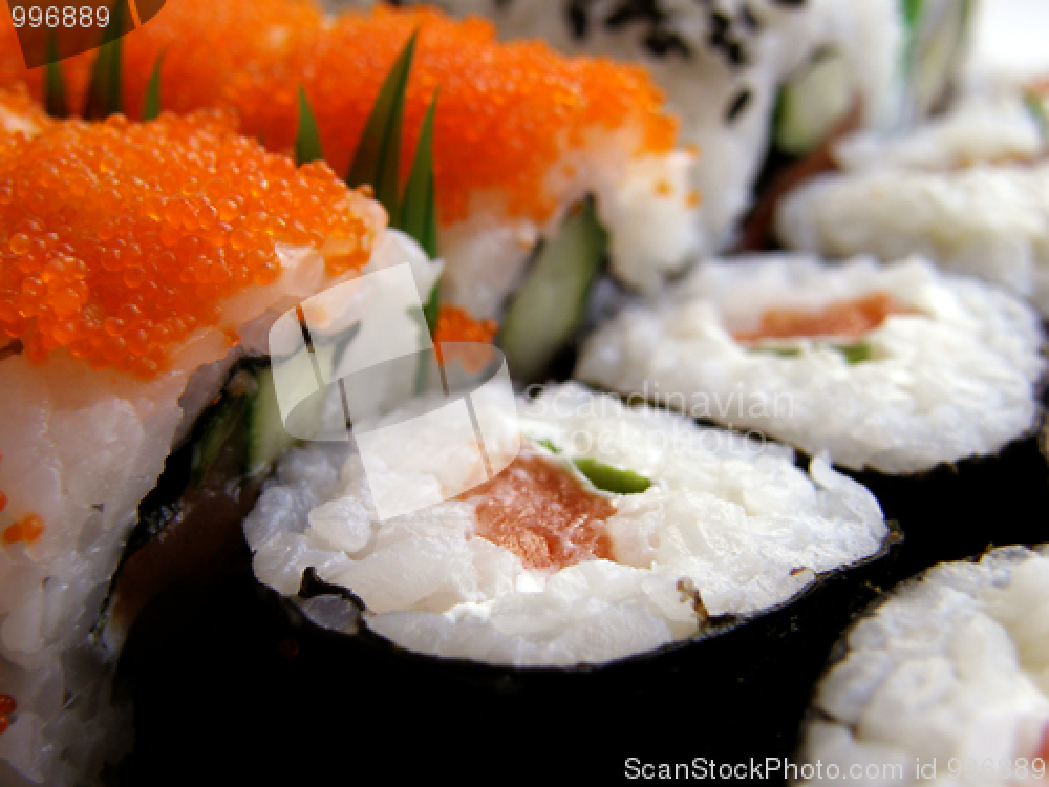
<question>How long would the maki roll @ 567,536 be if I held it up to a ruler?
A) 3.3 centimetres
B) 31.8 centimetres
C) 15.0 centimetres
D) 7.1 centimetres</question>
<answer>A</answer>
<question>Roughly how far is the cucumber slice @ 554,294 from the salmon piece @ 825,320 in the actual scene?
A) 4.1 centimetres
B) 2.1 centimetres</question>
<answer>B</answer>
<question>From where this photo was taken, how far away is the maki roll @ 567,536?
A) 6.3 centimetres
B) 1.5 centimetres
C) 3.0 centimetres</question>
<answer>A</answer>
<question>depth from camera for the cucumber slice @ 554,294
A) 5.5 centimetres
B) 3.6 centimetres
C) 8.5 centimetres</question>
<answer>C</answer>
